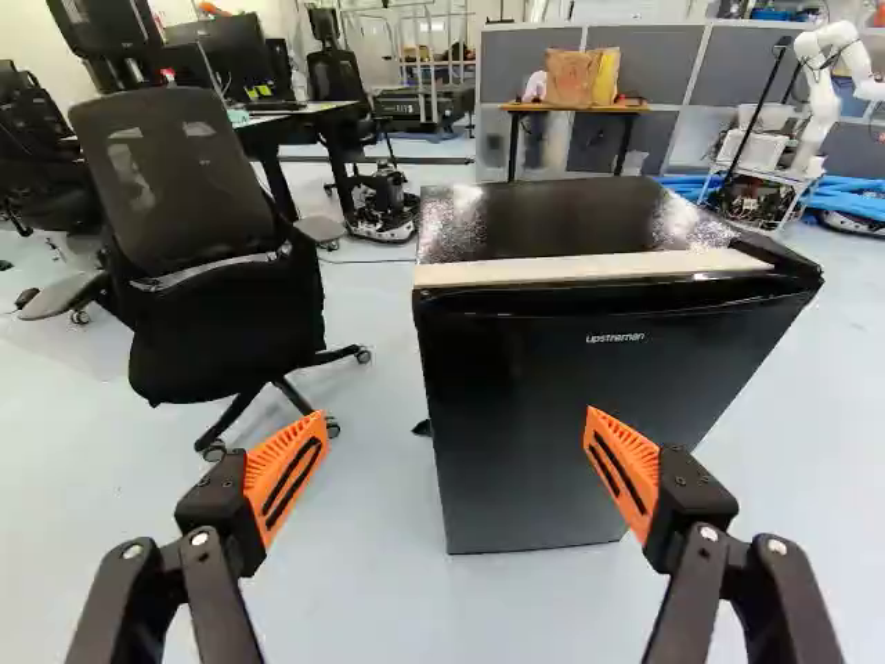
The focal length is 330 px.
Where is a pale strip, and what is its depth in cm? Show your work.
Position in the image: (581, 267)
Edge pixels: (413, 276), (758, 259)
Span in pixels = sqrt((758 - 413)**2 + (276 - 259)**2) = 345 px
Real span ~ 41.6 cm
Depth = focal length * real span / span in pixels = 330 * 41.6 / 345 = 39.8 cm
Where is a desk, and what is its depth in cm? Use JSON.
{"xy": [297, 116], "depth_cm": 177.7}
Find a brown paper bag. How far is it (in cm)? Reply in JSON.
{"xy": [567, 78], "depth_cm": 221.9}
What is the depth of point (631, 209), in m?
0.518
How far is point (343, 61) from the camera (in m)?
2.142
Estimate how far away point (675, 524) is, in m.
0.111
